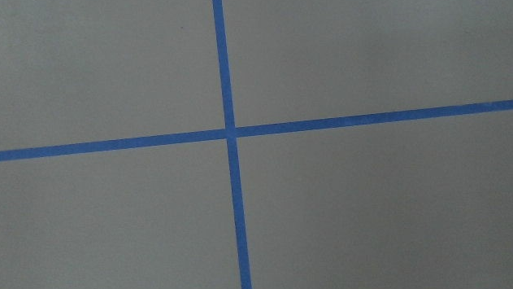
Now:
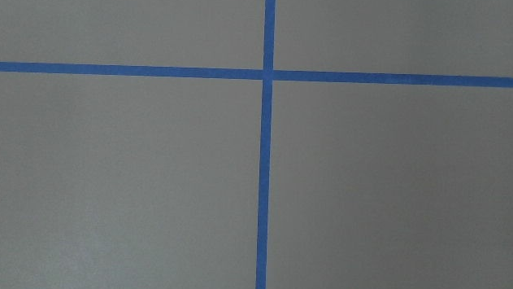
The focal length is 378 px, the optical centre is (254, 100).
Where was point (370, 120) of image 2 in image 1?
[335, 163]
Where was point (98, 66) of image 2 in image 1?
[58, 147]
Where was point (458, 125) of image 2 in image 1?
[419, 157]
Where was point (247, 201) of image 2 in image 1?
[226, 265]
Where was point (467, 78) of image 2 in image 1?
[419, 111]
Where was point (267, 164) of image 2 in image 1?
[242, 223]
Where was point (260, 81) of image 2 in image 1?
[224, 140]
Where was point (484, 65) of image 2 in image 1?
[432, 97]
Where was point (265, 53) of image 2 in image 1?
[225, 112]
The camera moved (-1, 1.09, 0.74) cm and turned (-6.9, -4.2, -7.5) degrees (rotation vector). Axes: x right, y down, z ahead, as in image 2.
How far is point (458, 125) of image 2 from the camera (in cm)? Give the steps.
In image 1: (419, 157)
Lens distortion: small
Without the rotation = (419, 157) rotated by (6.9, 4.2, 7.5) degrees = (444, 136)
Parallax in x = 444 - 458 = -14 px
Pixels from centre = 444 - 254 = 190 px
Depth = (focal length · move right - pixels from centre · move ahead) / parallax = (378 · (-1) - 190 · 0.74) / (-14) = (-378 - 140.6) / (-14) = -518.6 / (-14) = 37.0 cm
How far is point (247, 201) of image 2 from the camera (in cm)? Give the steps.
In image 1: (226, 265)
Lens distortion: small
Without the rotation = (226, 265) rotated by (6.9, 4.2, 7.5) degrees = (237, 210)
Parallax in x = 237 - 247 = -10 px
Pixels from centre = 237 - 254 = -17 px
Depth = (focal length · move right - pixels from centre · move ahead) / parallax = (378 · (-1) - (-17) · 0.74) / (-10) = (-378 - (-12.58)) / (-10) = -365.42 / (-10) = 36.5 cm
